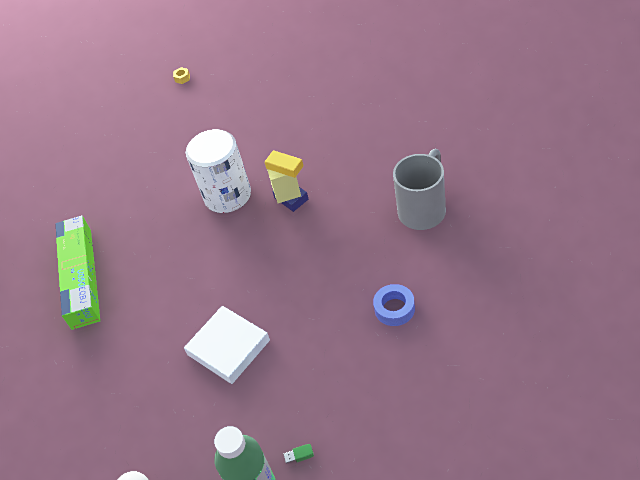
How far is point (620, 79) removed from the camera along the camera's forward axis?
4.322 feet

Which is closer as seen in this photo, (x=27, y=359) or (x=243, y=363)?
(x=243, y=363)

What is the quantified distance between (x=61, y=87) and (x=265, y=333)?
2.289 ft

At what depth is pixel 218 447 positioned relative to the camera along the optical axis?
874 mm

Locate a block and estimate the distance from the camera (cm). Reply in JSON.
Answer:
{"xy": [284, 164], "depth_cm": 119.3}

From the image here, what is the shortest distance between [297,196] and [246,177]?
0.083 metres

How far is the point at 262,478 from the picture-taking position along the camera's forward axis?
922 mm

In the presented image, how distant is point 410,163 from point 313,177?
17.4cm

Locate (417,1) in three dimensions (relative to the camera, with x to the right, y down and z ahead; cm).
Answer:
(17.6, -42.9, 151.6)

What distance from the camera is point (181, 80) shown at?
1464 millimetres

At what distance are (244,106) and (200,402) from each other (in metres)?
0.548

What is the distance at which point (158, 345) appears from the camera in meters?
1.137

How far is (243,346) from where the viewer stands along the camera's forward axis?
3.583 ft

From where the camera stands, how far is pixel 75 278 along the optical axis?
118.4cm

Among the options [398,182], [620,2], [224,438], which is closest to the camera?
[224,438]

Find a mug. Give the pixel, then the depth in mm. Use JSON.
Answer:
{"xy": [420, 202], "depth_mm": 1146}

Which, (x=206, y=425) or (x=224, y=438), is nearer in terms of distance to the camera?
(x=224, y=438)

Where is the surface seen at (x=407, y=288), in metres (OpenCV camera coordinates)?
(0.115, 0.064, 1.111)

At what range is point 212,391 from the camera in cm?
108.1
